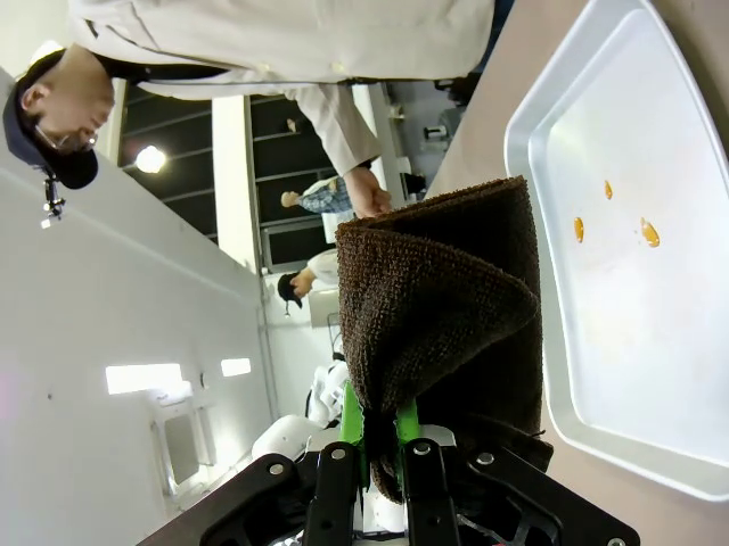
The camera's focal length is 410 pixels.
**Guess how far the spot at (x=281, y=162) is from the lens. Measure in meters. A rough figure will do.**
5.8

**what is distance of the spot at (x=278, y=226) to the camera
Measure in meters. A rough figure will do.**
5.9

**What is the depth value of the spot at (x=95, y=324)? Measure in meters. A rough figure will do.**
2.1

